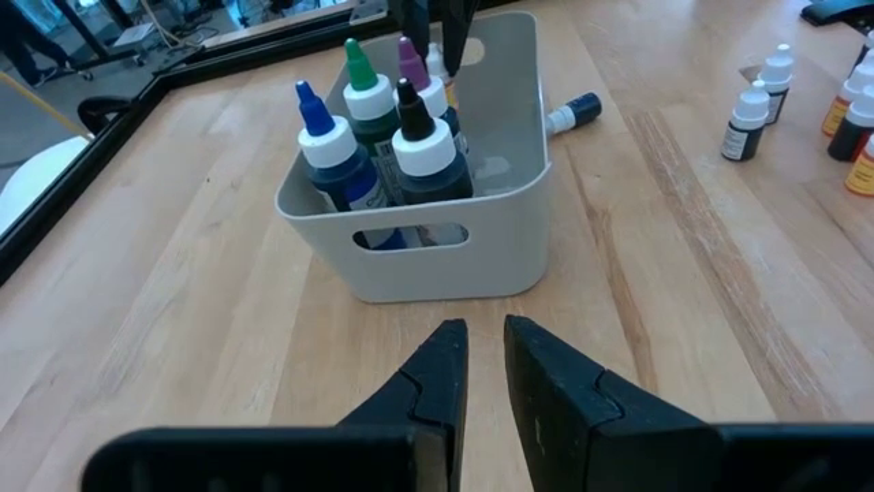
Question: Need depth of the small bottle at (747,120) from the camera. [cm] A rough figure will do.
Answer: 26 cm

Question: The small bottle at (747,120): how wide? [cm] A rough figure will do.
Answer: 2 cm

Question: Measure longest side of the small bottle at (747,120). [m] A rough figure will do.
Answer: 0.05 m

